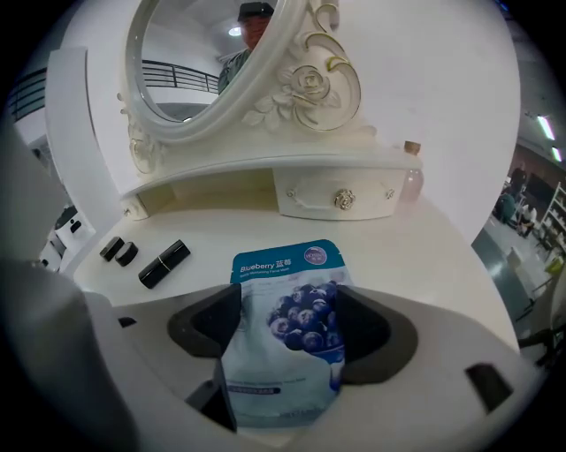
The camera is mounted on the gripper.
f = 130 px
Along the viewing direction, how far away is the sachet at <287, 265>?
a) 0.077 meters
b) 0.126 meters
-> b
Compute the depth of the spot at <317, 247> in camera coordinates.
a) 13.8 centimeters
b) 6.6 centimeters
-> a
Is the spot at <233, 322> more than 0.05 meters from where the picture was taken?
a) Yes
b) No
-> a
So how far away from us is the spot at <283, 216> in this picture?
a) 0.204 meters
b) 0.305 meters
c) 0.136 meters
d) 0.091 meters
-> a
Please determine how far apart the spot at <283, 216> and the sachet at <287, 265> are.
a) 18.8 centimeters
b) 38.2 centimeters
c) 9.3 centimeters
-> c
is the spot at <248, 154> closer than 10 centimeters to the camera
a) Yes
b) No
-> b
